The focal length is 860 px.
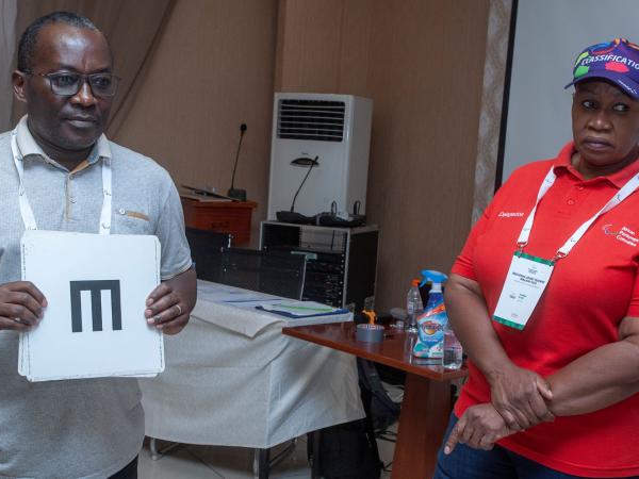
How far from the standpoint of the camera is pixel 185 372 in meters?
3.72

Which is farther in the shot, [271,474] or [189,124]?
[189,124]

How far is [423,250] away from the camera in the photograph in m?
5.82

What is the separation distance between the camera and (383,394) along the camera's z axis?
13.5ft

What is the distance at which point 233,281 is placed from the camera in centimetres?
425

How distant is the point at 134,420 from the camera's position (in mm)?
1635

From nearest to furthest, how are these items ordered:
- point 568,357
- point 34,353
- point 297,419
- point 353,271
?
point 34,353 < point 568,357 < point 297,419 < point 353,271

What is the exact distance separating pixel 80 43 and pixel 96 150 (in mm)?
196

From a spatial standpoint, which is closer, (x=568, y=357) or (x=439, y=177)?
(x=568, y=357)

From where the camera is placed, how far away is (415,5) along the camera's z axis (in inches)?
233

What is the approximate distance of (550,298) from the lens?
1.68 m

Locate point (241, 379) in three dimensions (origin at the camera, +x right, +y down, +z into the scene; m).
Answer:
(-0.32, 0.58, 3.53)

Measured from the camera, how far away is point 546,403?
5.37 ft

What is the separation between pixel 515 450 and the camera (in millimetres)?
1732

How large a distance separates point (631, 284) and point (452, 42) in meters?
4.20

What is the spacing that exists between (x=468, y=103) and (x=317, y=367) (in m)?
2.50

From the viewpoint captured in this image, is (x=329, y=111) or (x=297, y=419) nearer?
(x=297, y=419)

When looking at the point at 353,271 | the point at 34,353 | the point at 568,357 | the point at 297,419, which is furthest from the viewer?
the point at 353,271

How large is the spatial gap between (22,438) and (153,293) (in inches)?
13.3

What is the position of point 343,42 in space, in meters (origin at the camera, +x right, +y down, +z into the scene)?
(0.17, -1.43, 6.19)

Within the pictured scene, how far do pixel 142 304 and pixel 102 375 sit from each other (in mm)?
144

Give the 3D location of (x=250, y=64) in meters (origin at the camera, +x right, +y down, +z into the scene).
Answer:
(-0.51, -1.29, 6.29)

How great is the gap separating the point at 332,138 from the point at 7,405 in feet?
13.9
